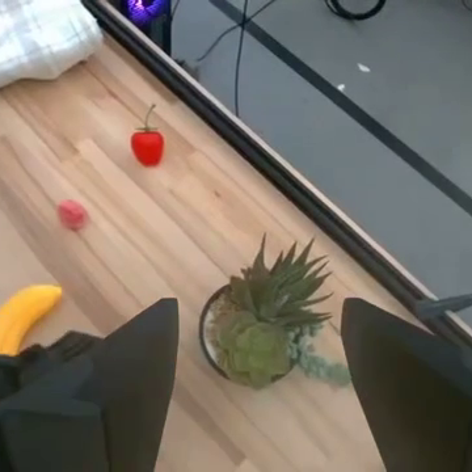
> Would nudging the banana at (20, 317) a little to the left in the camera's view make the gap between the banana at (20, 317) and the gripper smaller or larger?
larger
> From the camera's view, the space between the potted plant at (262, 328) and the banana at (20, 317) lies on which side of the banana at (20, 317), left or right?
right
